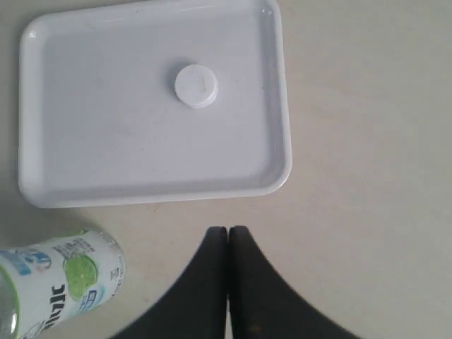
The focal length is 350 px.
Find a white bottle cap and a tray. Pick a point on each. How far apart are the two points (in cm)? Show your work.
White bottle cap: at (195, 85), depth ≈ 32.5 cm
Tray: at (106, 141), depth ≈ 34.4 cm
Offset across the image ≈ 10.3 cm
Depth offset = 34.4 - 32.5 = 1.9 cm
Distance = √(offset across the image² + depth offset²) = √(10.3² + 1.9²) = 10.5 cm
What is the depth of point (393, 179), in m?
0.303
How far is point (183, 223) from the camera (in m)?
0.325
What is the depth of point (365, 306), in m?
0.294
